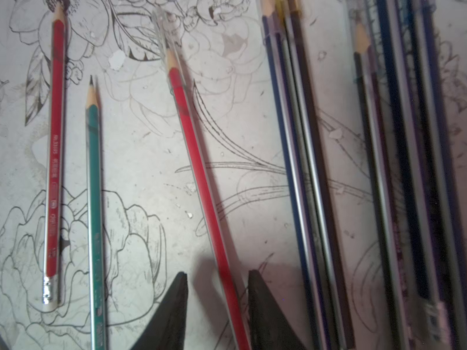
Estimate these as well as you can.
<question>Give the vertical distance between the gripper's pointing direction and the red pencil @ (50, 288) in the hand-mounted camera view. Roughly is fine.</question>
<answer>down 2 centimeters</answer>
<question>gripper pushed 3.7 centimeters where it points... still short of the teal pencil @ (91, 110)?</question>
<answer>yes</answer>
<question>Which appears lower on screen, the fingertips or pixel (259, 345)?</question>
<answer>pixel (259, 345)</answer>
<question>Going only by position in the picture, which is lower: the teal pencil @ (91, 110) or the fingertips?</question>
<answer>the fingertips</answer>
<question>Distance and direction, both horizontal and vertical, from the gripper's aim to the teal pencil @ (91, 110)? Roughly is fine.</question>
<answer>left 7 centimeters and up 7 centimeters</answer>
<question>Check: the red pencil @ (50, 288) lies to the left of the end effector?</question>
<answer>yes</answer>
